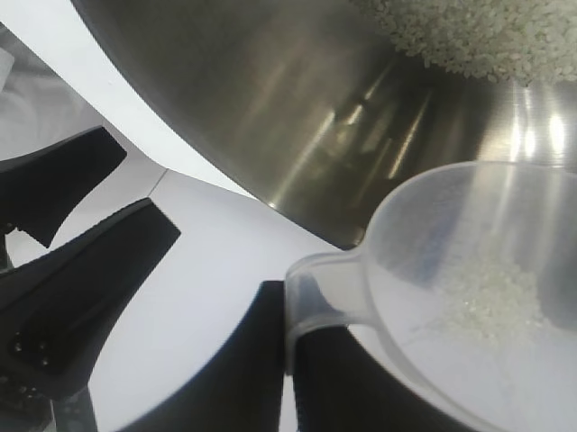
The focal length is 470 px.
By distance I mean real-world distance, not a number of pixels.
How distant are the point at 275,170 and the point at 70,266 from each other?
9.6 centimetres

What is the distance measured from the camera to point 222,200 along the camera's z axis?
700 mm

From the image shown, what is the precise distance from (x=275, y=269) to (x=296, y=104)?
42.0 centimetres

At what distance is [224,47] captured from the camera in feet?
0.644

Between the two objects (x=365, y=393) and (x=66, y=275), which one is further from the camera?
(x=66, y=275)

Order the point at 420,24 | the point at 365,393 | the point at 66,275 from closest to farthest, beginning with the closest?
the point at 365,393
the point at 66,275
the point at 420,24

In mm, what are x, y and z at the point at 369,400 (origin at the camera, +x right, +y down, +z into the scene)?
(11, 29, 69)

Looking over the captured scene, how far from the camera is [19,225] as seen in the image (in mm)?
223

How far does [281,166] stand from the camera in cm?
21.5

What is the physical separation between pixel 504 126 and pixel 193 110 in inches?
5.35

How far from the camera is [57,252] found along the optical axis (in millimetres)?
152

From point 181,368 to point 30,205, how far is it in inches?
16.67

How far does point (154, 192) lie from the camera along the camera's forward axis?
2.425 feet

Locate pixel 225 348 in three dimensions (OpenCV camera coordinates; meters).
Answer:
(-0.012, 0.026, 0.085)

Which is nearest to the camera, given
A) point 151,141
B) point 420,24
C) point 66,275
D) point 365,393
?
point 365,393

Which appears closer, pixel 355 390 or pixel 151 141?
pixel 355 390

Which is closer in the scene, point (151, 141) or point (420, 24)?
point (420, 24)

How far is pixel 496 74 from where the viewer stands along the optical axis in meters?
0.202

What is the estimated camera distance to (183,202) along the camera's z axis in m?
0.723

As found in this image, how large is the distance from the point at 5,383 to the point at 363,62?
7.27 inches

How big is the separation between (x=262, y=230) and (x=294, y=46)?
17.97 inches

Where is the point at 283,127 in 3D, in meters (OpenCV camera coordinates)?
(-0.005, -0.036, 0.215)

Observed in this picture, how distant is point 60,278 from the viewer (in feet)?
0.495
